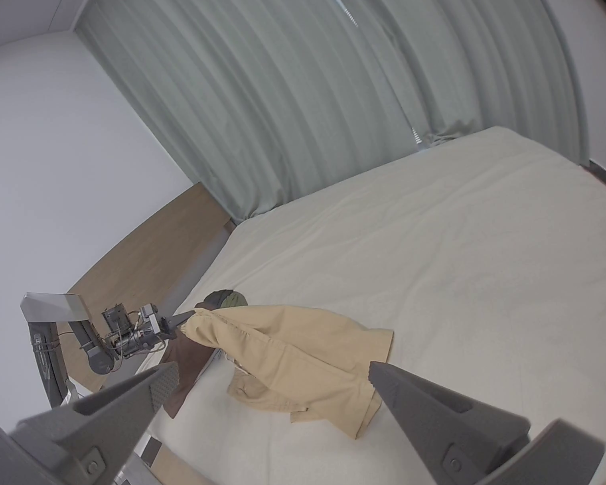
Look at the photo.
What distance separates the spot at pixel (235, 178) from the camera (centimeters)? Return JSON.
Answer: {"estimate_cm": 146.7}
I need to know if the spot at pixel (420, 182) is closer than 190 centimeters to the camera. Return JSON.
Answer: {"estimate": true}
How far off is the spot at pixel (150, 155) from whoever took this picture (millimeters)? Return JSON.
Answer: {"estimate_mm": 1222}
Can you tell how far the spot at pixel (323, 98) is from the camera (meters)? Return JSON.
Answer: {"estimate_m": 1.054}
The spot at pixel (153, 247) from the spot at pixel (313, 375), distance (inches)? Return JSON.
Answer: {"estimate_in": 44.4}
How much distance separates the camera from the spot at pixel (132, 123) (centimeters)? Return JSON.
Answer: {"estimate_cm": 112.2}
